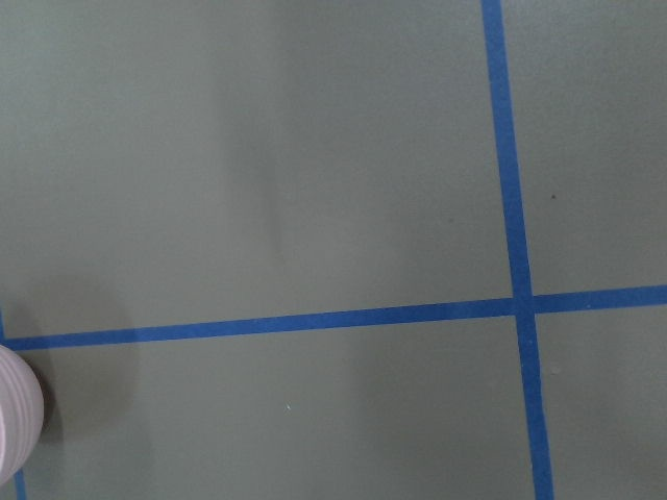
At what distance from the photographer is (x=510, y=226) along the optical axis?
0.27m

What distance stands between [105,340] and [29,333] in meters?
0.07

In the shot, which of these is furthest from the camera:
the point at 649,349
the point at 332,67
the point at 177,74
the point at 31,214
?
the point at 31,214

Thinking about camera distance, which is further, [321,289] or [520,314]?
[321,289]

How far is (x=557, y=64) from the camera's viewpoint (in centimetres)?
25.5

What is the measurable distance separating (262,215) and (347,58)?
10.9 centimetres

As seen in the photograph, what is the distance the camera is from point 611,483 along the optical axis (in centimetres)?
25.9

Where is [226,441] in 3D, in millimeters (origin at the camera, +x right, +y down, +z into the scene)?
(-73, 131, 326)

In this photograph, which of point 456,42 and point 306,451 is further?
point 306,451

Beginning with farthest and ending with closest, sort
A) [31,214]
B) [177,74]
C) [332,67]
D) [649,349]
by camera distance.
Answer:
[31,214] > [177,74] > [332,67] > [649,349]

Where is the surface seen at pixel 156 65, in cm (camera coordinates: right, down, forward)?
(-12.0, -12.4, 32.6)

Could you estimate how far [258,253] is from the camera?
0.31m

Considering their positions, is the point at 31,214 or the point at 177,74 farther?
the point at 31,214

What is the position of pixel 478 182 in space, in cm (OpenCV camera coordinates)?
(8.2, -3.7, 27.0)

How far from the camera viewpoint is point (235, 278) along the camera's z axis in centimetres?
31.8

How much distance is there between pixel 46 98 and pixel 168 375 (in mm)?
223

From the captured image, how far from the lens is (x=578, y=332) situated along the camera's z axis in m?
0.26

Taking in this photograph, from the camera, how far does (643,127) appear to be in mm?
245

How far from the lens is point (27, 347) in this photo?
1.218 ft

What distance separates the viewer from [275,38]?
300 millimetres

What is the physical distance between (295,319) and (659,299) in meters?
0.20

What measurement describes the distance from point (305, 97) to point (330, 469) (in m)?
0.23

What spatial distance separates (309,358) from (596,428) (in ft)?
0.55
